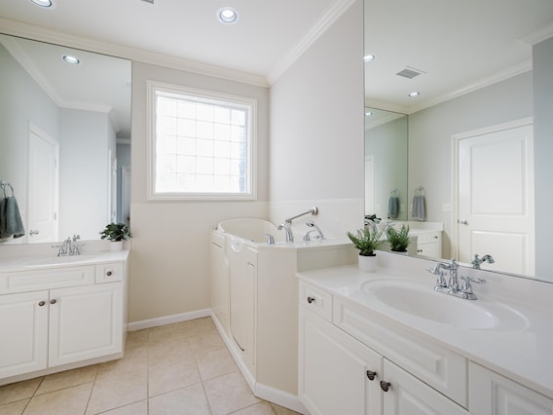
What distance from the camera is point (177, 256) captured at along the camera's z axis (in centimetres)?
261

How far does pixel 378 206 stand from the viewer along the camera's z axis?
5.47 feet

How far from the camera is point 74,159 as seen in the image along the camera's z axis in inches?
86.4

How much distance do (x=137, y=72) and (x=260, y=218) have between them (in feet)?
6.55

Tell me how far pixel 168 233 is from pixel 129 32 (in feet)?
6.12

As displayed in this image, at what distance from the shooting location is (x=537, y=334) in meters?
0.79

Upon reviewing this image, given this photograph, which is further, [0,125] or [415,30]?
[0,125]

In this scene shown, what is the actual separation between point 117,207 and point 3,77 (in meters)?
1.33

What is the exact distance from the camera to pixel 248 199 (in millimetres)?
2966

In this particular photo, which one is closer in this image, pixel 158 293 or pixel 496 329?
pixel 496 329

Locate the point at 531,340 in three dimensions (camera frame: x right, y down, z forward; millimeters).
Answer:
(731, 383, 750)

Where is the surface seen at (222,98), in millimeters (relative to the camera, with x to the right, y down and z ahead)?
(-624, -1238, 2798)

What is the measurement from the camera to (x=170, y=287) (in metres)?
2.59

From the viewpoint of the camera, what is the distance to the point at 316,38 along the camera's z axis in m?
2.13

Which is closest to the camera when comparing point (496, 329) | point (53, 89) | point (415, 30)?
point (496, 329)

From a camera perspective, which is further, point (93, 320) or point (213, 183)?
point (213, 183)

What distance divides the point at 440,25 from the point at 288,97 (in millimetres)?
1475

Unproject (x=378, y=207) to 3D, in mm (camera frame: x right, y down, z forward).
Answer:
(665, 3, 1666)

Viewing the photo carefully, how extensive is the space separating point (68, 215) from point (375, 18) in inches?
114

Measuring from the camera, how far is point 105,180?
231 cm

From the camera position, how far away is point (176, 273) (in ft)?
8.57

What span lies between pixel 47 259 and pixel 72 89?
1545 mm

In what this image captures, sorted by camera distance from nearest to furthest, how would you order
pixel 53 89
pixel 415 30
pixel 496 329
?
pixel 496 329 < pixel 415 30 < pixel 53 89
